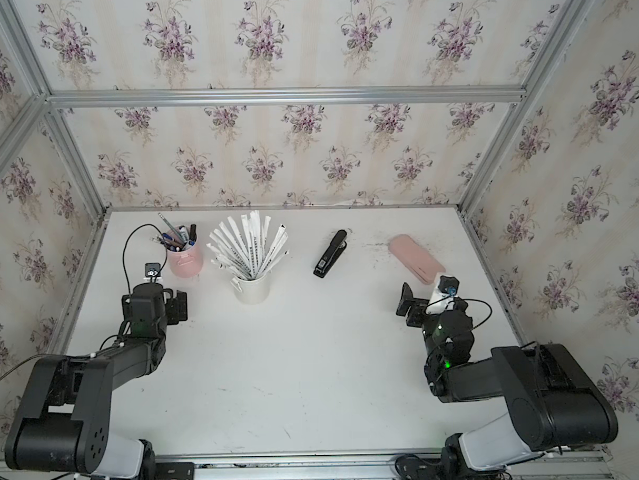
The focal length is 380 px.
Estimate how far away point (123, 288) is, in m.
0.72
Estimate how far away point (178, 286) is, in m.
1.06
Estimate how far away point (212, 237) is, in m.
0.90
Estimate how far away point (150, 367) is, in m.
0.68
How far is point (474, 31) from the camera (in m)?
0.89
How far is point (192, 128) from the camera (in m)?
1.06
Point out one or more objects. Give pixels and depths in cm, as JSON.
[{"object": "black stapler", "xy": [321, 269], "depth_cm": 105.6}]
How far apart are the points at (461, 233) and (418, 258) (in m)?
0.19
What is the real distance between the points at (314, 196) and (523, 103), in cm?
60.4
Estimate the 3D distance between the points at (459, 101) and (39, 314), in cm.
121.4
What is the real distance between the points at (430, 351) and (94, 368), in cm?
61.1
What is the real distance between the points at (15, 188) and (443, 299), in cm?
96.6
